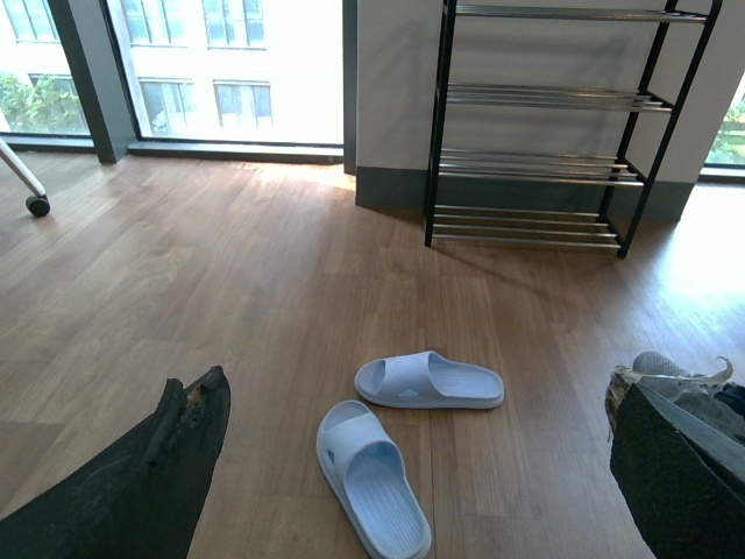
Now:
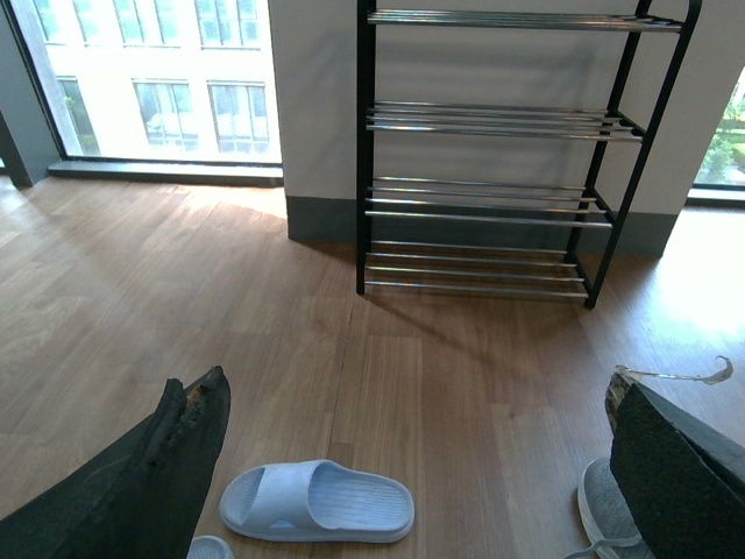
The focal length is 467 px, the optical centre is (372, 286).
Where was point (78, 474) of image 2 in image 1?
on the gripper
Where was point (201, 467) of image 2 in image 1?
on the gripper
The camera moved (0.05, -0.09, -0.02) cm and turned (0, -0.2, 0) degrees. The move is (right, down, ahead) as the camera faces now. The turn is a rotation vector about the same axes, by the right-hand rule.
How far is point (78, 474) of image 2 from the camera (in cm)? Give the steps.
Match in image 1: it moves with the camera, so can't triangulate
Depth ≈ 6.8 cm
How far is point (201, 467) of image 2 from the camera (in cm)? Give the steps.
Match in image 1: it moves with the camera, so can't triangulate
Depth ≈ 8.7 cm
